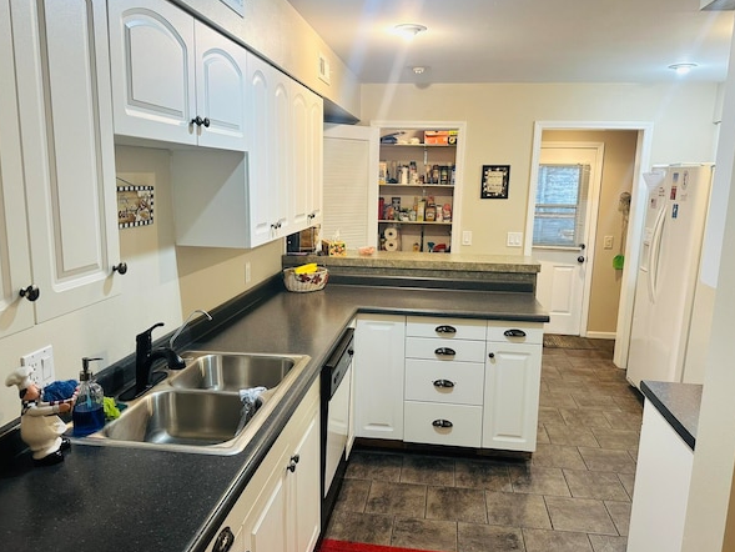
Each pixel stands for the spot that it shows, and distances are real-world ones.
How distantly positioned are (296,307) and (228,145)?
1.25 metres

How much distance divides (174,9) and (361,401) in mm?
2220

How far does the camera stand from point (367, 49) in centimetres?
338

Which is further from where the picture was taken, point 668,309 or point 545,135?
point 545,135

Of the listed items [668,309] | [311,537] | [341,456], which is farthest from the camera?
[668,309]

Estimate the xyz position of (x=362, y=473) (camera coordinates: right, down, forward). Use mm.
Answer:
(-27, 1096, 2924)

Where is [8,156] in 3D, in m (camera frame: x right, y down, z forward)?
(-0.59, -0.20, 0.87)

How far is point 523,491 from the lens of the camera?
2782 mm

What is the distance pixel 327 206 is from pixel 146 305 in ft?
8.04

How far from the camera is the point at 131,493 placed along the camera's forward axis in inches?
47.0

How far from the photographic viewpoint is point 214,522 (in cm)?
111

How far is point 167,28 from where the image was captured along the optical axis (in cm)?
143

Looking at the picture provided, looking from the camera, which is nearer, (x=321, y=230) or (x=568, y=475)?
(x=568, y=475)

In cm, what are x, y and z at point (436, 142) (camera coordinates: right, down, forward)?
(69, -133, 527)

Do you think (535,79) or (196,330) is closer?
(196,330)

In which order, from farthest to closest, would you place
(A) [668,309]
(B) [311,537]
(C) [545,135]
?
(C) [545,135]
(A) [668,309]
(B) [311,537]

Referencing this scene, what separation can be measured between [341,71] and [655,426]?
299 centimetres

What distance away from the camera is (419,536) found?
2416mm

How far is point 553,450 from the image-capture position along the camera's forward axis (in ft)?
10.6

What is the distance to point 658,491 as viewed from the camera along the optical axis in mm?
1644

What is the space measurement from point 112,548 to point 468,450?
2435 millimetres

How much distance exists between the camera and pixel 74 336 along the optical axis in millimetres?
1548

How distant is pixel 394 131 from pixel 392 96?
79cm
